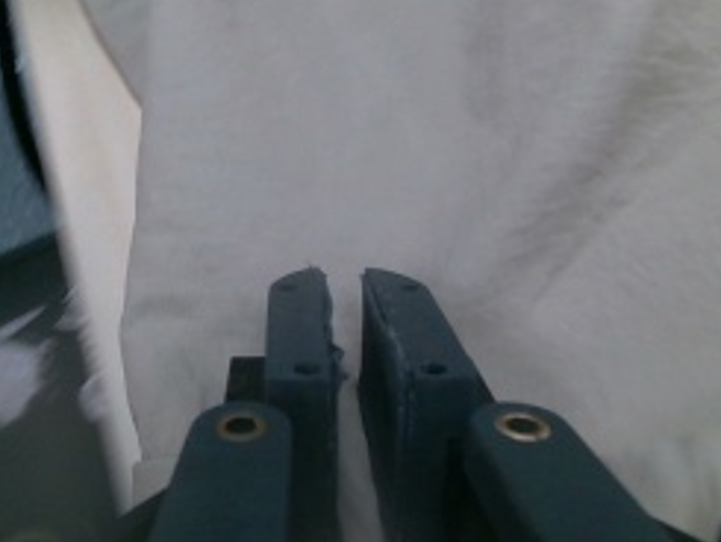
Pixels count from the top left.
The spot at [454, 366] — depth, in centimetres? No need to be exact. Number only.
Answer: 8
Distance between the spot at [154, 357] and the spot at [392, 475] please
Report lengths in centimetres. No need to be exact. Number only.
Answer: 5
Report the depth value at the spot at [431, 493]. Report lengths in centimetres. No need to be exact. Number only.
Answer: 8
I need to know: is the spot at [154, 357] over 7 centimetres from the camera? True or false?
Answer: True
